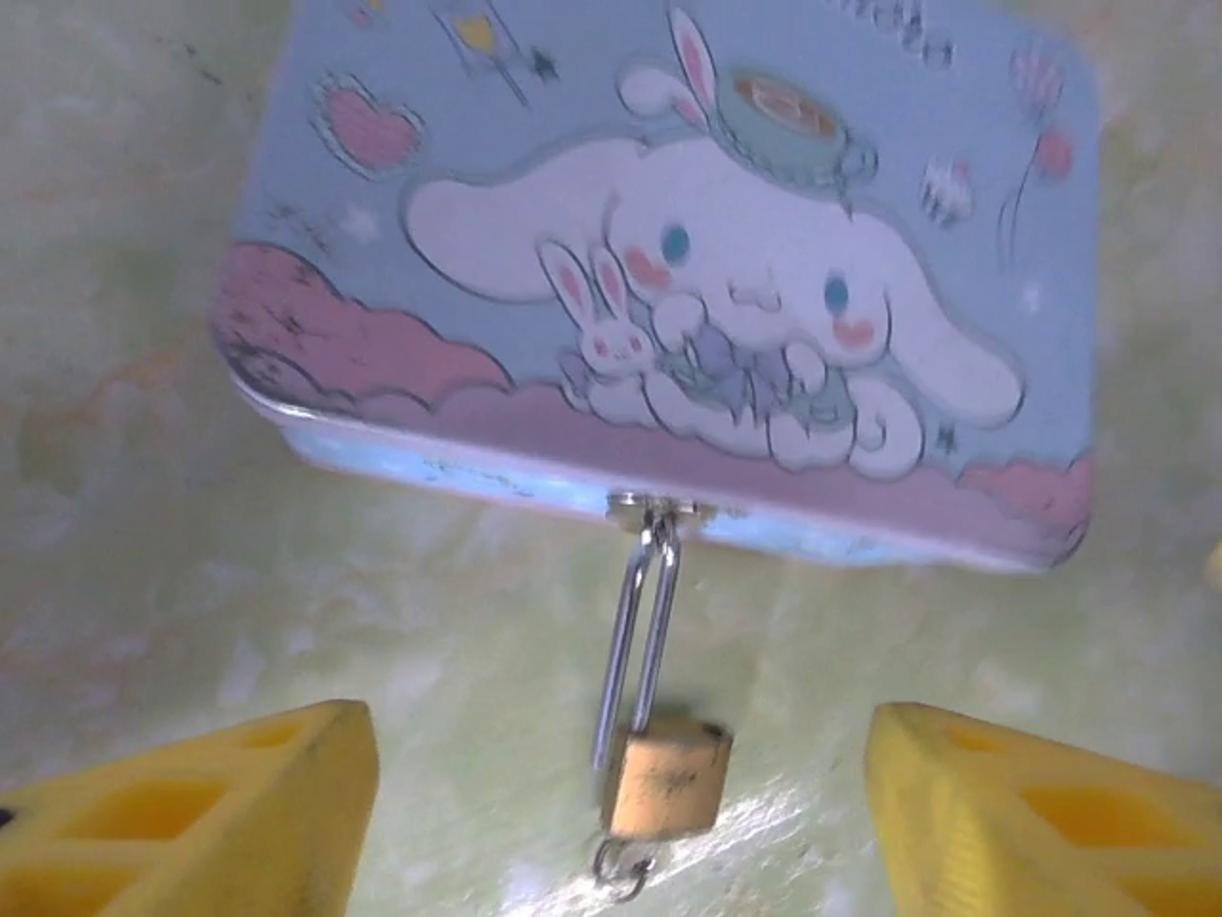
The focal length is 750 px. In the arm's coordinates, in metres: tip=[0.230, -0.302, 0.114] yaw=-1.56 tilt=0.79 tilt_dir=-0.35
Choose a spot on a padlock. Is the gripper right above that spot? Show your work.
Padlock: at (667, 774)
Where the gripper would land: (487, 655)
Gap right in the image: about 0.043 m
Gap up in the image: about -0.027 m
Image right, in the arm's axes = (cos(yaw), sin(yaw)) = (cos(-1.56), sin(-1.56)) = (0.011, -1.000)
Image up, in the arm's axes = (-sin(yaw), cos(yaw)) = (1.000, 0.011)
Move = gap right * image right + gap up * image up = 0.043 * (0.011, -1.000) + (-0.027) * (1.000, 0.011) = (-0.027, -0.043) m
New position = tip + move = (0.230, -0.302) + (-0.027, -0.043) = (0.203, -0.345) m
Distance to move = sqrt((-0.027)^2 + (-0.043)^2) = 0.051 m
Lined up (within 0.02 m)? 0.051 >= 0.02, so no
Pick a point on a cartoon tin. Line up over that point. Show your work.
Cartoon tin: at (480, 115)
Where the gripper would land: (487, 655)
Gap right in the image: about -0.019 m
Gap up in the image: about 0.095 m
Image right, in the arm's axes = (cos(yaw), sin(yaw)) = (cos(-1.56), sin(-1.56)) = (0.011, -1.000)
Image up, in the arm's axes = (-sin(yaw), cos(yaw)) = (1.000, 0.011)
Move = gap right * image right + gap up * image up = -0.019 * (0.011, -1.000) + 0.095 * (1.000, 0.011) = (0.095, 0.020) m
New position = tip + move = (0.230, -0.302) + (0.095, 0.020) = (0.325, -0.282) m
Distance to move = sqrt(0.095^2 + 0.020^2) = 0.097 m
Lined up to begin with (within 0.02 m)? 0.097 >= 0.02, so no
